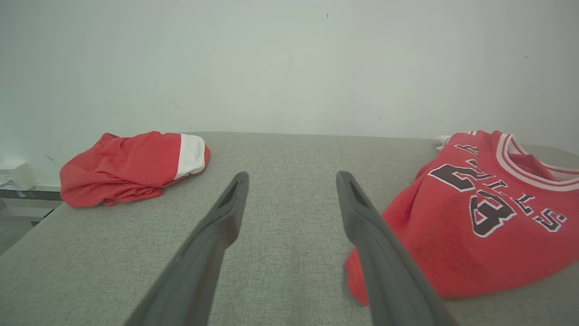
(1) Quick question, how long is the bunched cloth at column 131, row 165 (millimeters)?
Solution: Around 199 mm
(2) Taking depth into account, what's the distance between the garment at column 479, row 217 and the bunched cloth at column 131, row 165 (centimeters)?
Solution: Around 41.4 cm
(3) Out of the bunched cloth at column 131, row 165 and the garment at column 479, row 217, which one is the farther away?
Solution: The bunched cloth
